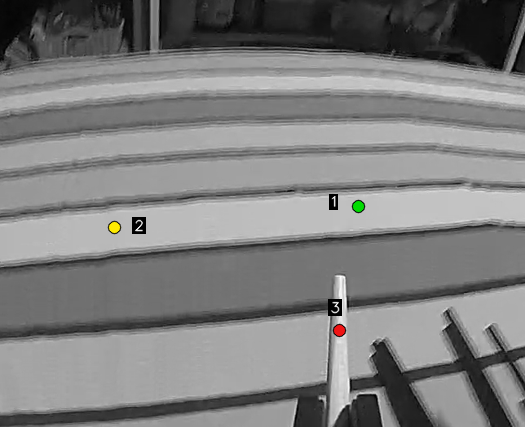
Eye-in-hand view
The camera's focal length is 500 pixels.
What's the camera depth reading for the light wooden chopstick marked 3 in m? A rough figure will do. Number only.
0.14
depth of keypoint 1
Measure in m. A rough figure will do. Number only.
0.34
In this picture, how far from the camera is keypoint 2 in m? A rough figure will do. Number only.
0.31
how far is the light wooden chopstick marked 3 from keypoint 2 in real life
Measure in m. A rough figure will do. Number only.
0.21
